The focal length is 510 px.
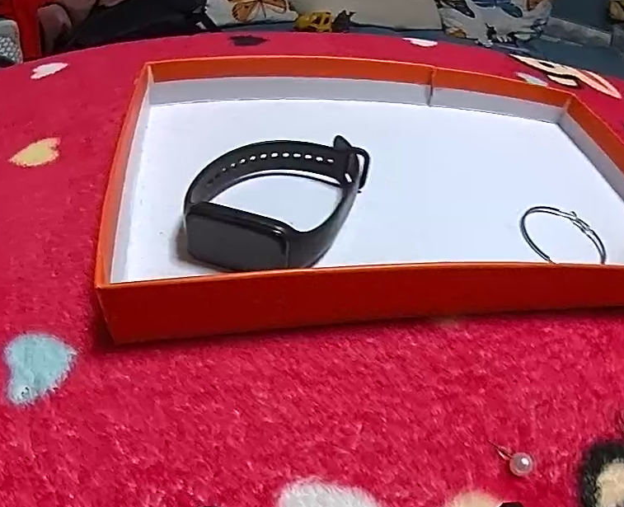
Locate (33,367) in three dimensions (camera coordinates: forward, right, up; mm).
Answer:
(164, -103, -35)

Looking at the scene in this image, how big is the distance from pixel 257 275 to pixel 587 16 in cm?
249.2

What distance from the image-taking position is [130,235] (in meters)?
0.214

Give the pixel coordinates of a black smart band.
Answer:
(269, 202)

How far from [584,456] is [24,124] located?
1.196 feet

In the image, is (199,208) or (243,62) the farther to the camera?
(243,62)

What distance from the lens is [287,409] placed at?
16.0 cm

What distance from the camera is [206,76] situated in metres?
0.299

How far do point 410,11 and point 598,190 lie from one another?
1.598 m

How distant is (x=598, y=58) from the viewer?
1844 mm

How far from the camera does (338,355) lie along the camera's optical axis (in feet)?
0.585

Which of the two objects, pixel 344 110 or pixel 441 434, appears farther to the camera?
pixel 344 110

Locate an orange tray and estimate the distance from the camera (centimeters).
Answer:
(401, 300), 18.3 centimeters

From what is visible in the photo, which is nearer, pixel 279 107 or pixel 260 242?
pixel 260 242

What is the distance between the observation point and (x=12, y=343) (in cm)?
17.1

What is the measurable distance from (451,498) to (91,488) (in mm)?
113

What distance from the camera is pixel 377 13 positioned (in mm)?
1594

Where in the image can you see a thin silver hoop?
[564, 233]

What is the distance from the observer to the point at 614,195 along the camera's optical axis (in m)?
0.294

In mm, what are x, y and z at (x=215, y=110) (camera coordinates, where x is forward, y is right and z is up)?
(301, -59, 89)
